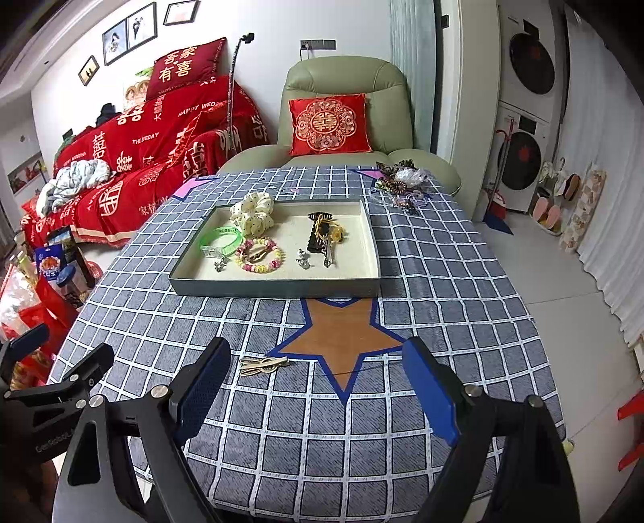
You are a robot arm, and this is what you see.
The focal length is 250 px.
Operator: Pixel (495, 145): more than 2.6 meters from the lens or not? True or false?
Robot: False
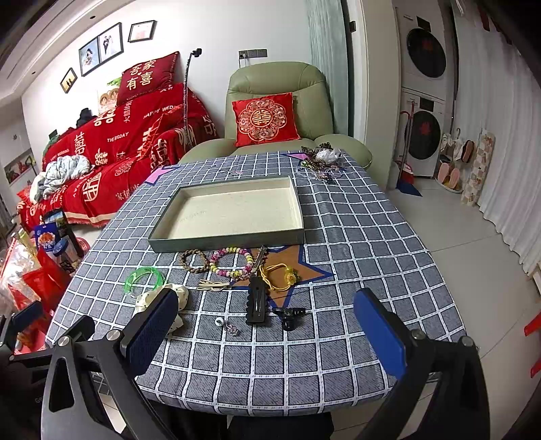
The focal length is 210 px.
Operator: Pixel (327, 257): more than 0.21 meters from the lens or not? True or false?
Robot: True
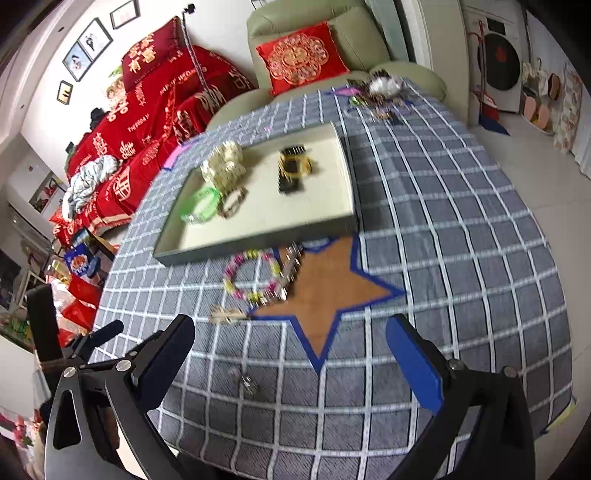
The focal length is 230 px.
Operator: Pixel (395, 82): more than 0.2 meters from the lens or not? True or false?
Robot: True
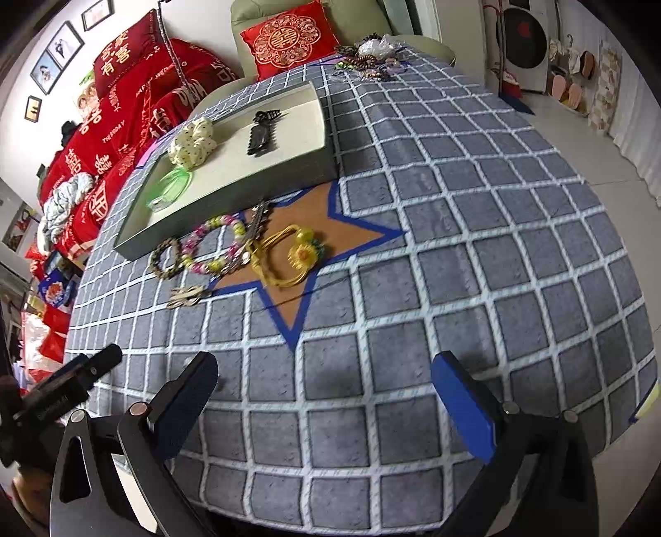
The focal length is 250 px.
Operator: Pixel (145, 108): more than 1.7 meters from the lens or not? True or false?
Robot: False
